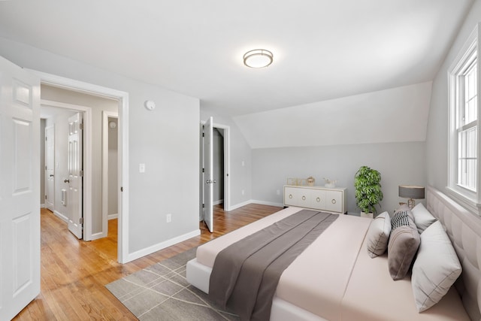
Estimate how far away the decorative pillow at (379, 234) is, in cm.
181.2
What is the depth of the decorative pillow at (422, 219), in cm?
202.9
